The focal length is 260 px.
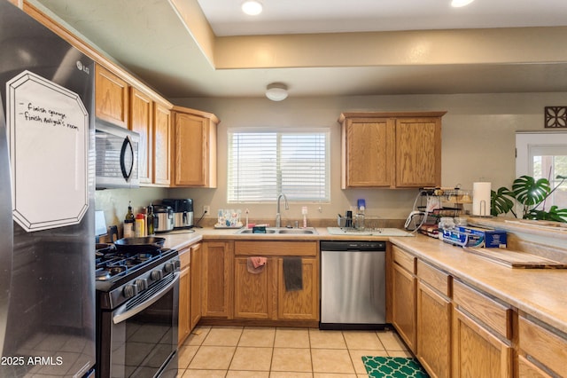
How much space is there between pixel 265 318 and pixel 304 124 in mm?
2166

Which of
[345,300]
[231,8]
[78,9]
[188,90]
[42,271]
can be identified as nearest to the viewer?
[42,271]

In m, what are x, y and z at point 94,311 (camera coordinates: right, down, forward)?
(-0.71, 0.46, 0.98)

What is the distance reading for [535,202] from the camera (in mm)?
2770

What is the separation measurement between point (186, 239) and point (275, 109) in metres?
1.83

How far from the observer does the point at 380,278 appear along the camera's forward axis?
8.02ft

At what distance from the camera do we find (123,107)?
1920 millimetres

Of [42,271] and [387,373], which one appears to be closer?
[42,271]

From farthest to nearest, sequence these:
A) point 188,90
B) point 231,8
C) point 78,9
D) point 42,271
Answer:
1. point 188,90
2. point 231,8
3. point 78,9
4. point 42,271

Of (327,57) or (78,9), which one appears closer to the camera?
(78,9)

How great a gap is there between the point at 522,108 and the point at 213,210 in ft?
12.4

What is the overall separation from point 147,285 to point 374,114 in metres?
2.55

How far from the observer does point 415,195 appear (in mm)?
3055

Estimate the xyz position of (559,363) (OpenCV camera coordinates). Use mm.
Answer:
(936, 590, 883)

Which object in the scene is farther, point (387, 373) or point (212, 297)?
point (212, 297)

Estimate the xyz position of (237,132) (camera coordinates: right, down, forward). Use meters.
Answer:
(-0.57, -0.70, 3.23)

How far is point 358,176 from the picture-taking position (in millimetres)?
2824

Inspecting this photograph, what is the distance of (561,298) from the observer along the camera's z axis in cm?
105

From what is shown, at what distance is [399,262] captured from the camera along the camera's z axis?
2.29 meters

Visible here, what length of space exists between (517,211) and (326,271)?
7.83 ft

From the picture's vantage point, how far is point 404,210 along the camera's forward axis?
3076 mm

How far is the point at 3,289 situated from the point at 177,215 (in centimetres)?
223

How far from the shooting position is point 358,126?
9.23 ft
